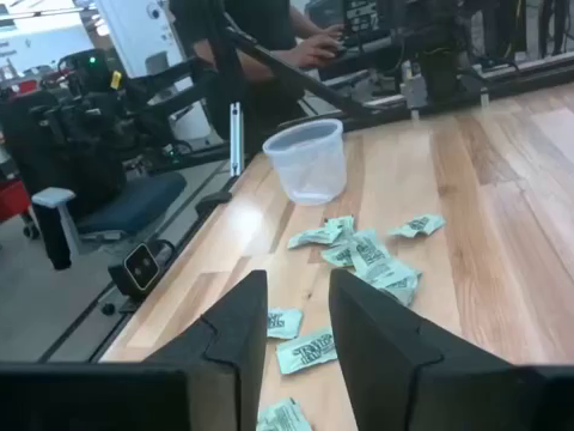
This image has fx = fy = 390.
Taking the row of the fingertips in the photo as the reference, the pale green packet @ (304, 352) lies below it.
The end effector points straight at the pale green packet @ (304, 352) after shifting 2.1 cm to the right and 14.2 cm down.
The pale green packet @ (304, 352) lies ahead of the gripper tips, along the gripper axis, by 14.3 cm.
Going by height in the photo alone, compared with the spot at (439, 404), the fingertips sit higher.
